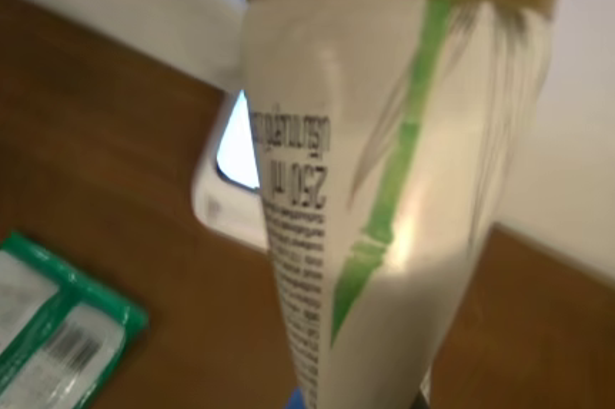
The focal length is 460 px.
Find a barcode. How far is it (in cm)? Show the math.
Location: (73, 345)
Opposite edges: (56, 333), (89, 360)
Size in the image = sqrt((89 - 56)**2 + (360 - 333)**2) = 43 px
Actual size ~ 3.4 cm
Distance = focal length * actual size / size in the image = 460 * 3.4 / 43 = 36.4 cm
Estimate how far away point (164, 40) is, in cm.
45.9
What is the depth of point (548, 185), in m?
0.420
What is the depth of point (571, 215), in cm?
44.5
